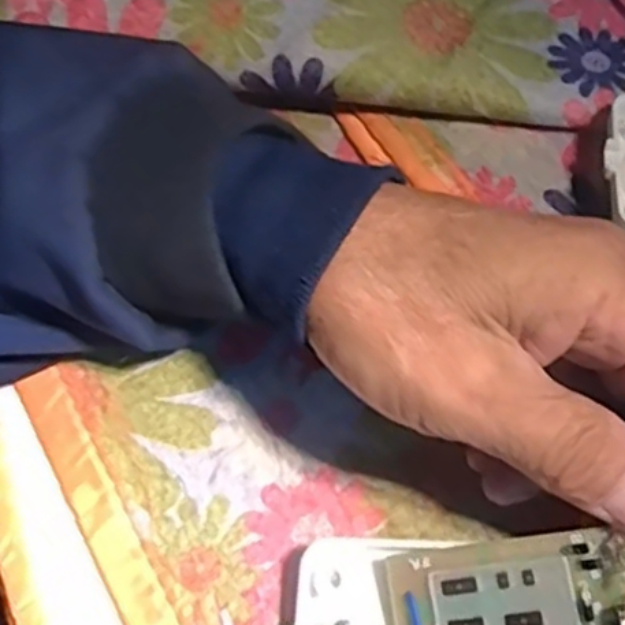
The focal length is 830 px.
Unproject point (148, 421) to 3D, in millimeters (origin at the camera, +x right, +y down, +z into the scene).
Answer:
(-53, 35, 287)

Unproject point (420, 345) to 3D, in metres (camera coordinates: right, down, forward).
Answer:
(0.026, 0.008, 0.202)

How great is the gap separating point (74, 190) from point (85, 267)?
0.022 meters

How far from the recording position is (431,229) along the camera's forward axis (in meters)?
0.211

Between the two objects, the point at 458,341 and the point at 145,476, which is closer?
the point at 458,341

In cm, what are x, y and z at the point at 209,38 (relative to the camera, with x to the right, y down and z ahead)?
(-3.8, -10.1, 30.1)

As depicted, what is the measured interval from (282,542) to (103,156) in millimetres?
130

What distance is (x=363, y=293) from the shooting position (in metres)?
0.206

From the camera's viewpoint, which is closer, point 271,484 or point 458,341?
point 458,341

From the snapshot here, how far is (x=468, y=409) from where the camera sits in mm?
201

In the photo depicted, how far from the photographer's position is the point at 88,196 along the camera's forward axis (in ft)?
0.742

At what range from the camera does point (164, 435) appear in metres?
0.285

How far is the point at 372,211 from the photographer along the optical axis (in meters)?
0.214

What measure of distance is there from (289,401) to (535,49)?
158 millimetres

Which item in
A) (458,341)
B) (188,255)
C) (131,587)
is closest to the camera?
(458,341)

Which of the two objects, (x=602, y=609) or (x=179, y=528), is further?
(x=179, y=528)

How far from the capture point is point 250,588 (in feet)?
0.876

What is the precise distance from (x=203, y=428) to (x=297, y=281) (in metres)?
0.092

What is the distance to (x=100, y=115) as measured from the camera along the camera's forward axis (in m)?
0.233

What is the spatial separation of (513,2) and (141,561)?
0.780 feet

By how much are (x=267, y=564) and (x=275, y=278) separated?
10.0 centimetres

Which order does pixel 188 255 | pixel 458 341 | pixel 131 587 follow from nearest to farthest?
1. pixel 458 341
2. pixel 188 255
3. pixel 131 587

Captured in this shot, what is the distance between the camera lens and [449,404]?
7.90 inches
